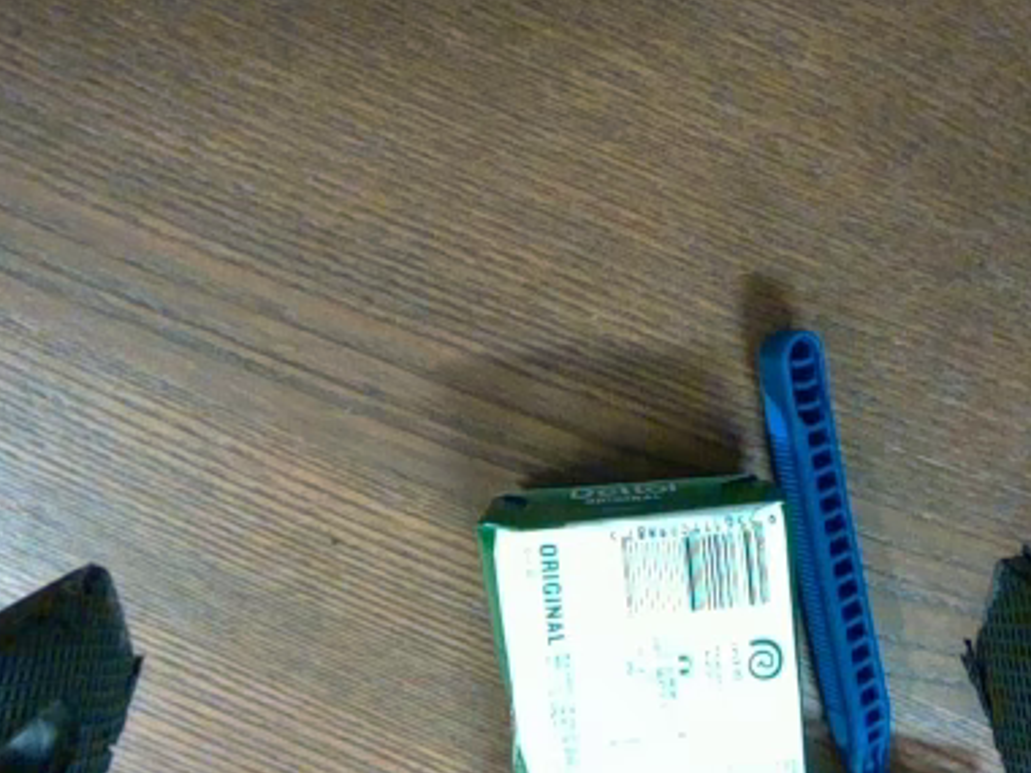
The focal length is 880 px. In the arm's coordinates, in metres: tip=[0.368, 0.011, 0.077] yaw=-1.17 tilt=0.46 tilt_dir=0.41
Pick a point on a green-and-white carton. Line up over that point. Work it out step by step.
Green-and-white carton: pixel (641, 595)
Going straight down, the gripper lands at: (557, 471)
Error right in the picture ≈ 0.015 m
Error up in the picture ≈ -0.017 m
Picture right, in the arm's axes = (cos(yaw), sin(yaw)) = (cos(-1.17), sin(-1.17)) = (0.390, -0.921)
Picture up, in the arm's axes = (-sin(yaw), cos(yaw)) = (0.921, 0.390)
Move = error right × picture right + error up × picture up = 0.015 × (0.390, -0.921) + (-0.017) × (0.921, 0.390) = (-0.010, -0.020) m
New position = tip + move = (0.368, 0.011) + (-0.010, -0.020) = (0.358, -0.009) m
Distance to move = √((-0.010)² + (-0.020)²) = 0.022 m
Lined up already (within 0.02 m)? 0.022 ≥ 0.02, so no
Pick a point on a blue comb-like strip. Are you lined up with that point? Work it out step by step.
Blue comb-like strip: pixel (790, 353)
Going straight down, the gripper lands at: (557, 471)
Error right in the picture ≈ 0.045 m
Error up in the picture ≈ 0.024 m
Picture right, in the arm's axes = (cos(yaw), sin(yaw)) = (cos(-1.17), sin(-1.17)) = (0.390, -0.921)
Picture up, in the arm's axes = (-sin(yaw), cos(yaw)) = (0.921, 0.390)
Move = error right × picture right + error up × picture up = 0.045 × (0.390, -0.921) + 0.024 × (0.921, 0.390) = (0.040, -0.032) m
New position = tip + move = (0.368, 0.011) + (0.040, -0.032) = (0.408, -0.021) m
Distance to move = √(0.040² + (-0.032)²) = 0.051 m
Lined up (within 0.02 m)? 0.051 ≥ 0.02, so no
